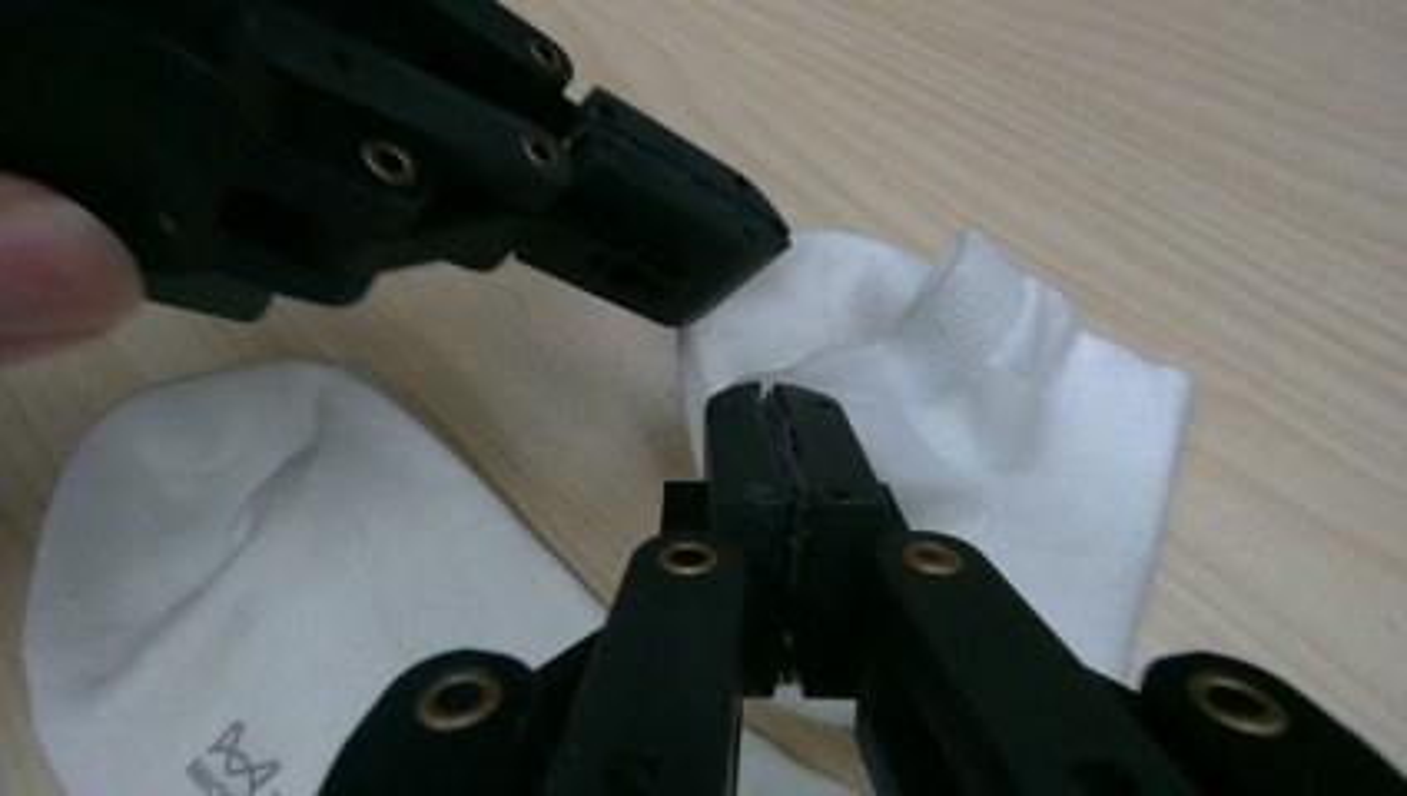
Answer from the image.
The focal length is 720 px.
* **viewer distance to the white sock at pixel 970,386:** 128 millimetres.
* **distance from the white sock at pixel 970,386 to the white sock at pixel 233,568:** 146 millimetres.
